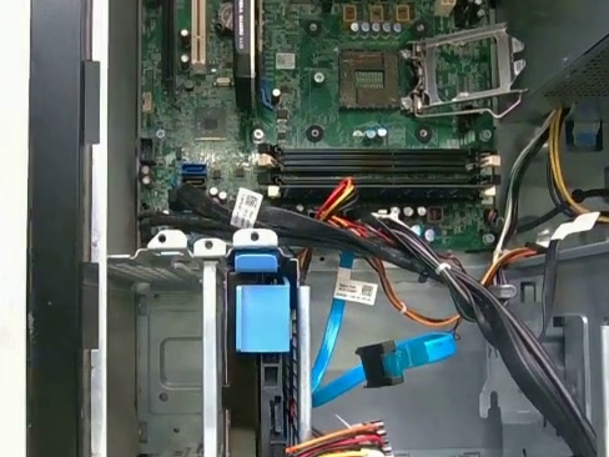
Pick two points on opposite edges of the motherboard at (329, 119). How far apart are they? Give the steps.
Real size ≈ 24.2 cm
Edge pixels: (141, 119), (493, 119)
Size in the image = 493 - 141 = 352 px
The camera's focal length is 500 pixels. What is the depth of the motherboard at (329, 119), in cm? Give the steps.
Depth = focal length × real size / size in the image = 500 × 24.2 / 352 = 34.4 cm
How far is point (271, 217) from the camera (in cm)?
26.5
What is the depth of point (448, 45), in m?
0.342
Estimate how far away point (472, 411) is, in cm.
35.1
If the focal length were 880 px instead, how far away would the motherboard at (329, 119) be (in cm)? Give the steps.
Depth = focal length × real size / size in the image = 880 × 24.2 / 352 = 60.5 cm
